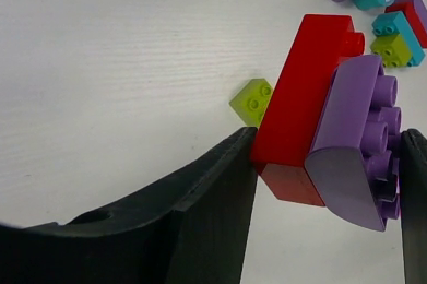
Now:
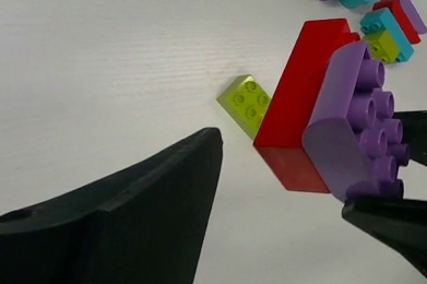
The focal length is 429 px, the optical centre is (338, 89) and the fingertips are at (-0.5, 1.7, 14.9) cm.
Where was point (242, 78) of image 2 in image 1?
[256, 81]
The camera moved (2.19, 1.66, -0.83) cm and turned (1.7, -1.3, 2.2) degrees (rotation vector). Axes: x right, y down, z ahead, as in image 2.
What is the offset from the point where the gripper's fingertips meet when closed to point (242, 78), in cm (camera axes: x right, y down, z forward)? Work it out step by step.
In image 1: (256, 81)
Lens distortion: small
Without the rotation = (256, 81) rotated by (-1.7, 1.3, -2.2) degrees = (266, 97)
Parallax in x = 266 - 242 = 24 px
Pixels from centre = 266 - 338 = -72 px
Depth = (focal length * move right - pixels from centre * move ahead) / parallax = (429 * 2.19 - (-72) * (-0.83)) / 24 = (939.51 - 59.76) / 24 = 879.75 / 24 = 36.7 cm
Right of the camera = (x - centre x) * depth / focal length = (242 - 338) * 36.7 / 429 = -8.2 cm
Down from the camera = (y - centre y) * depth / focal length = (78 - 89) * 36.7 / 429 = -0.9 cm
Offset = (right, down, depth) - fingertips = (-8.2, -0.9, 36.7) - (-0.5, 1.7, 14.9) = (-7.7, -2.6, 21.8) cm
Is that point where the fingertips would close? no
